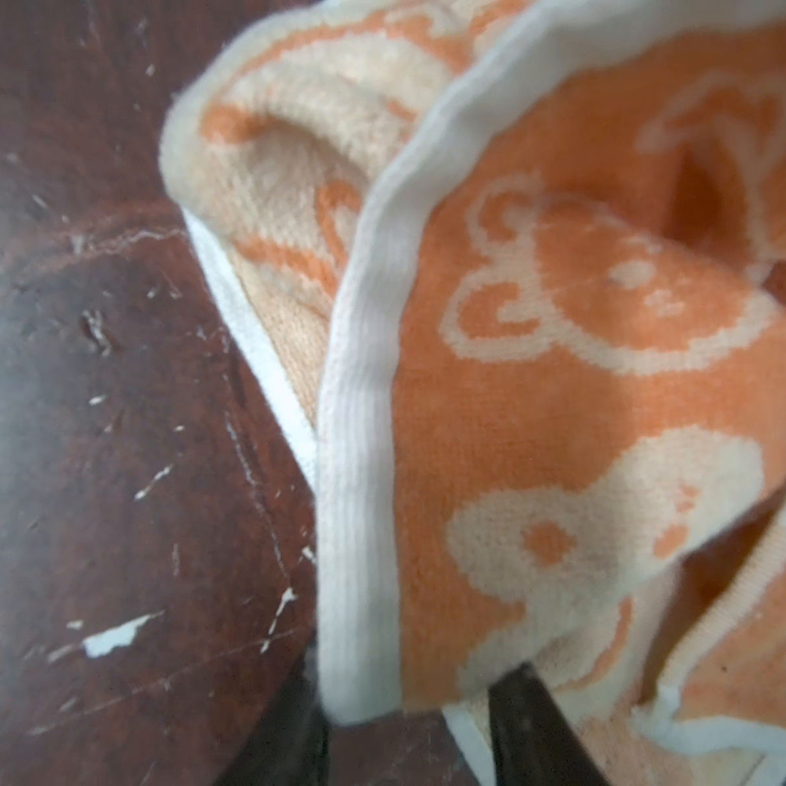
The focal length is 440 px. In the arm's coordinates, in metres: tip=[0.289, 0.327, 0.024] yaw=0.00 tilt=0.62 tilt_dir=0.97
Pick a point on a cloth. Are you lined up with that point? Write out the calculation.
Cloth: at (638, 260)
Going straight down, the gripper lands at: (400, 648)
Gap right in the picture ≈ 0.036 m
Gap up in the picture ≈ 0.073 m
Picture right, in the arm's axes = (cos(yaw), sin(yaw)) = (cos(0.00), sin(0.00)) = (1.000, 0.000)
Picture up, in the arm's axes = (-sin(yaw), cos(yaw)) = (0.000, 1.000)
Move = gap right × picture right + gap up × picture up = 0.036 × (1.000, 0.000) + 0.073 × (0.000, 1.000) = (0.036, 0.073) m
Goal = tip + move = (0.289, 0.327) + (0.036, 0.073) = (0.325, 0.400) m
Length of the move = √(0.036² + 0.073²) = 0.081 m
Lined up (within 0.02 m)? 0.081 ≥ 0.02, so no
